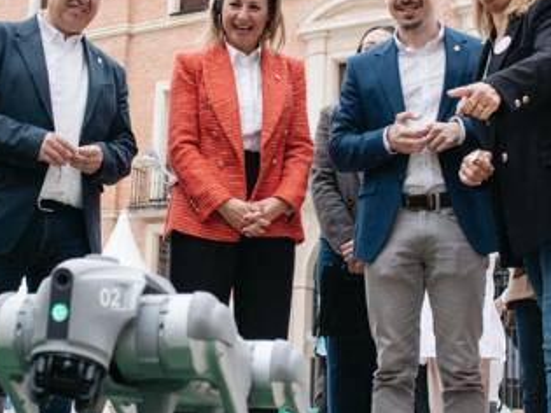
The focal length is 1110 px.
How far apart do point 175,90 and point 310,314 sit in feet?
52.9

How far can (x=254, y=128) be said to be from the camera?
13.0 feet

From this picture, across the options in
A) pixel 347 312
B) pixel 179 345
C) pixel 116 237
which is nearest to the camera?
pixel 179 345

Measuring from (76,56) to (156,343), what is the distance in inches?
104

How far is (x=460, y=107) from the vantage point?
3136 mm

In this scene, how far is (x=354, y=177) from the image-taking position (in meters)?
4.76

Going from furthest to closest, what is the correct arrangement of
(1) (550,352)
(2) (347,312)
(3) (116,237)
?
1. (3) (116,237)
2. (2) (347,312)
3. (1) (550,352)

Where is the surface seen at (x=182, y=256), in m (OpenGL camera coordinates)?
(-0.32, -0.17, -3.78)

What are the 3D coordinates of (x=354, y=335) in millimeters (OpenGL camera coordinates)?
(306, -503, -4406)

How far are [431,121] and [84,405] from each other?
2.62 meters

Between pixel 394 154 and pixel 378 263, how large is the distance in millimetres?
384

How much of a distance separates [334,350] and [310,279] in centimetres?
1586

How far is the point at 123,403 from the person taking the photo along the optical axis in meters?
2.02

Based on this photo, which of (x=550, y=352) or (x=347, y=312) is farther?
(x=347, y=312)

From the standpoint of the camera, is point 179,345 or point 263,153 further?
point 263,153

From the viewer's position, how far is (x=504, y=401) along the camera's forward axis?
1720 cm

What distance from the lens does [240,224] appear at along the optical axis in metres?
3.69

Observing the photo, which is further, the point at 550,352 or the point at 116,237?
the point at 116,237

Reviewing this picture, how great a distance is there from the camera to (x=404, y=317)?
391cm

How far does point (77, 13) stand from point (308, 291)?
1617cm

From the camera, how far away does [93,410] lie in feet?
5.18

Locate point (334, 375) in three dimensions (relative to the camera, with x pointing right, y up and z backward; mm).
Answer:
(231, -662, -4414)

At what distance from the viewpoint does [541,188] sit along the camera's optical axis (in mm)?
3397
